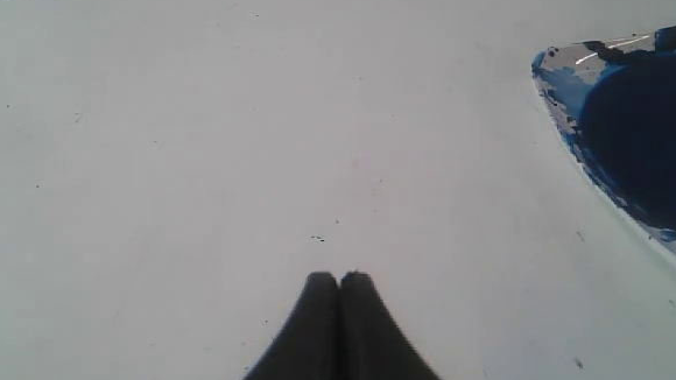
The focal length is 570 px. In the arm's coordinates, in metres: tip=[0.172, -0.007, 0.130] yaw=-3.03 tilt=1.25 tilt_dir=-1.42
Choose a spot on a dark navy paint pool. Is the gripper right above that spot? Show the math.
Dark navy paint pool: at (654, 135)
Where the gripper would land: below the picture
Offset right in the picture: about 0.169 m
Offset up in the picture: about 0.191 m
Picture right, in the arm's axes = (cos(yaw), sin(yaw)) = (cos(-3.03), sin(-3.03)) = (-0.994, -0.111)
Picture up, in the arm's axes = (-sin(yaw), cos(yaw)) = (0.111, -0.994)
Move = offset right * picture right + offset up * picture up = 0.169 * (-0.994, -0.111) + 0.191 * (0.111, -0.994) = (-0.147, -0.209) m
New position = tip + move = (0.172, -0.007) + (-0.147, -0.209) = (0.025, -0.216) m
Distance to move = sqrt((-0.147)^2 + (-0.209)^2) = 0.256 m
Lined up (within 0.02 m)? 0.256 >= 0.02, so no
